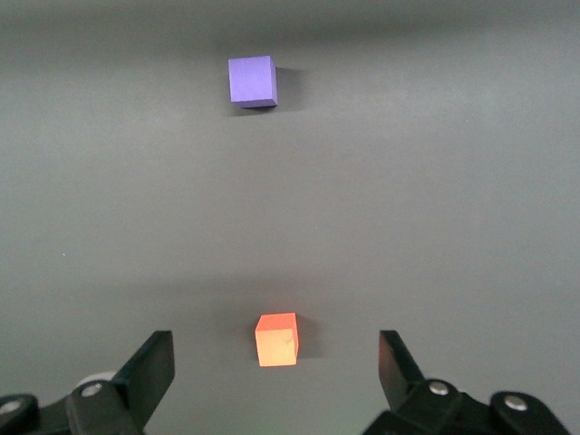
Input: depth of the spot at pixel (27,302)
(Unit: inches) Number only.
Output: 25.9
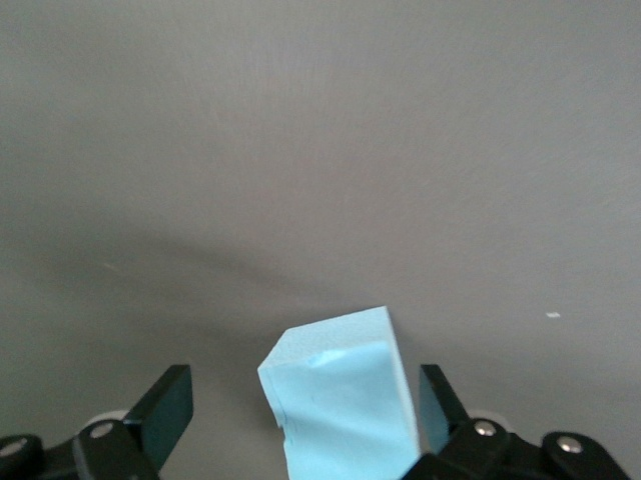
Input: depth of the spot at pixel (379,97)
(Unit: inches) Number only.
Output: 8.2
